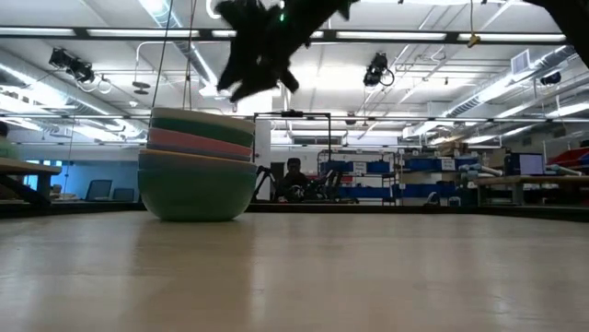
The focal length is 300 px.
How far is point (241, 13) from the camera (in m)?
0.352
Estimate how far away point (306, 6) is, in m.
0.402
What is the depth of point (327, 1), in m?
0.403
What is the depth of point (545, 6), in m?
0.408
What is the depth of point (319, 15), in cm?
41.1
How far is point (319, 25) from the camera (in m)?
0.425
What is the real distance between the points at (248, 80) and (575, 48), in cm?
45.3
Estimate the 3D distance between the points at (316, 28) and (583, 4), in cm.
33.4
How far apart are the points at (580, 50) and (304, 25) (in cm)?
36.7
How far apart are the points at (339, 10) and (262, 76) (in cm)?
14.3
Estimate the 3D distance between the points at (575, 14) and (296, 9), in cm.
35.4
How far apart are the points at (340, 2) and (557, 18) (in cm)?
29.3
